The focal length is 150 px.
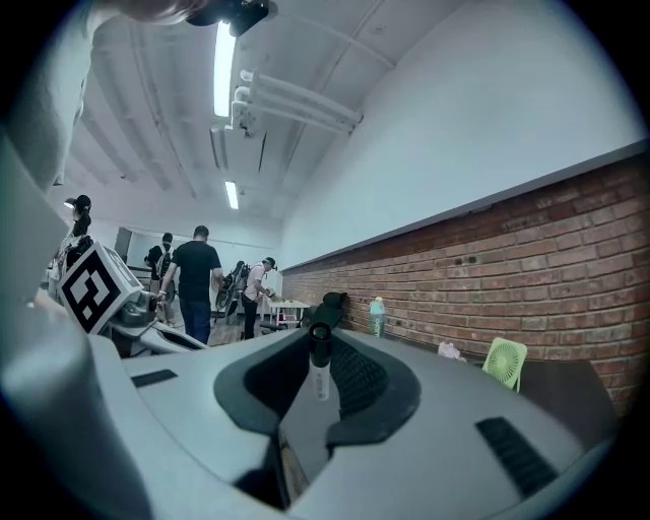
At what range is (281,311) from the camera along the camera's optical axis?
2279mm

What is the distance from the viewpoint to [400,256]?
1002 mm

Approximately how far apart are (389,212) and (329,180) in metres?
1.29

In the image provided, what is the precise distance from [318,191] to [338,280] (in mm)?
1440

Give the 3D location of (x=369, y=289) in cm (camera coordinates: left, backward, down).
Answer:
(-37.9, -124.9, 27.3)

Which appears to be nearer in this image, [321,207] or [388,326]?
[388,326]

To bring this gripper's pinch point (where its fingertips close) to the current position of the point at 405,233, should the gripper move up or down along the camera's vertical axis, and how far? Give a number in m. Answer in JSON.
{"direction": "up", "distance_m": 0.222}

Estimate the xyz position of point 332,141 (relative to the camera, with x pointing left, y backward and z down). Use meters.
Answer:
(-0.130, -2.025, -1.775)

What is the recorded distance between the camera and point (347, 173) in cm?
151.8

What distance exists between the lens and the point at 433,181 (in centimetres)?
67.0

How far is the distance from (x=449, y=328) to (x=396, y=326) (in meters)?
0.36

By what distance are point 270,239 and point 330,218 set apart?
3472 mm

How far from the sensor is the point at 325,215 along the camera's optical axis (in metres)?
1.91

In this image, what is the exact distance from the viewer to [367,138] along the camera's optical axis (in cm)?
124.6

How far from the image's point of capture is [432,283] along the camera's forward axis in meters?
0.77

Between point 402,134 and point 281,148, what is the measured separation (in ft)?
7.26

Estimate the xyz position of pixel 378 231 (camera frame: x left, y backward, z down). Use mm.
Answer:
(-382, -1041, -187)

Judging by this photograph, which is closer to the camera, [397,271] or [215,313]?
[397,271]

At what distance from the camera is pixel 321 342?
9.7cm

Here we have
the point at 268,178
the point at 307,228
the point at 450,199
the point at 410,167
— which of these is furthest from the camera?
the point at 268,178

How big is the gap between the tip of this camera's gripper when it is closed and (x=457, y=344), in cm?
90.6

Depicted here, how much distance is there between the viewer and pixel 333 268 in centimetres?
186.3

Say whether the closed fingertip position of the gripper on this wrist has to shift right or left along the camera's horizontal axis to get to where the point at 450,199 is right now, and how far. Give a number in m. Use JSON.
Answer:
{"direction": "right", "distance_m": 0.611}

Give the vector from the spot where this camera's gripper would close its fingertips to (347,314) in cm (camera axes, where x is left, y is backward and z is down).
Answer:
(-24.4, -136.8, 51.6)

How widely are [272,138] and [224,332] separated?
12.194ft

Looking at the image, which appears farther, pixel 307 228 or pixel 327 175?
pixel 307 228

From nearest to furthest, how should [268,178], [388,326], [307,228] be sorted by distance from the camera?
[388,326] < [307,228] < [268,178]
